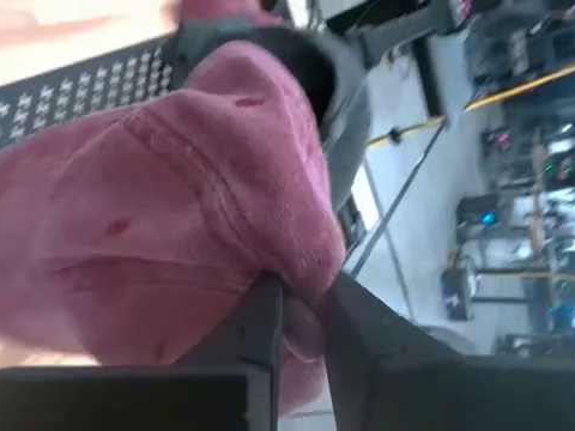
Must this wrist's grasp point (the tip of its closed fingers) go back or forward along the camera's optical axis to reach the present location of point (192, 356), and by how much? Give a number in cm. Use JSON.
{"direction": "back", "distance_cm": 5.0}

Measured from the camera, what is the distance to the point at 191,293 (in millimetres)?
116

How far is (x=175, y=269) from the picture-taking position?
0.113 metres

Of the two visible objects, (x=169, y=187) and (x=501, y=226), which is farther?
(x=501, y=226)

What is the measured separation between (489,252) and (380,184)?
2428mm

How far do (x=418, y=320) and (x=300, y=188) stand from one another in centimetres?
392.2

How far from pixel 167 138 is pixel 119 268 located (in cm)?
4.2

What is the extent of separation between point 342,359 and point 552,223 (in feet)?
19.196

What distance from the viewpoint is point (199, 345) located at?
0.062 meters

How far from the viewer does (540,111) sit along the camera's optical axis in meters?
5.155

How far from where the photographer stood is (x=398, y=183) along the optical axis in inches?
143.72

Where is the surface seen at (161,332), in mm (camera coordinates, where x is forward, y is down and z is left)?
(118, 37, 40)

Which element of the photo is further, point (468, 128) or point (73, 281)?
point (468, 128)

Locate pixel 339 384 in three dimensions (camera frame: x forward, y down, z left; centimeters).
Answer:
(8.1, 3.5, -1.1)

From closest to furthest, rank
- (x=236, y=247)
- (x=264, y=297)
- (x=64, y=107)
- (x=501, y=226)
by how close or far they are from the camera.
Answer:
(x=264, y=297)
(x=236, y=247)
(x=64, y=107)
(x=501, y=226)

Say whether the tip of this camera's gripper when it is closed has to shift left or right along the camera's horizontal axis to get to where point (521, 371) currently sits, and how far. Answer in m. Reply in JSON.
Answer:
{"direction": "right", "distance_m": 0.019}

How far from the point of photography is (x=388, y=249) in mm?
3322

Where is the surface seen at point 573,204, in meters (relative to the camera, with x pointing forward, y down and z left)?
(4.881, -0.136, -3.428)

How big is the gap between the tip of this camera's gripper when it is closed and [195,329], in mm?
37

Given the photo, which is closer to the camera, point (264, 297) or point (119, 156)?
point (264, 297)

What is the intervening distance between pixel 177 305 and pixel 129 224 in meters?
0.029

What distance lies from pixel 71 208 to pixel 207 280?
0.049m

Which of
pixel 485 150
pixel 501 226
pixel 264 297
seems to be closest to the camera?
pixel 264 297

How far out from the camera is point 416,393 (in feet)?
0.168

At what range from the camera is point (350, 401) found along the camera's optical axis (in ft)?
0.246

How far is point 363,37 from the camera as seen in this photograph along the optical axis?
66.3 centimetres

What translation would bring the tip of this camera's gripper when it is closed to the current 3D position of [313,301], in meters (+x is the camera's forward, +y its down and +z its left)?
(-0.011, 0.002, -0.003)
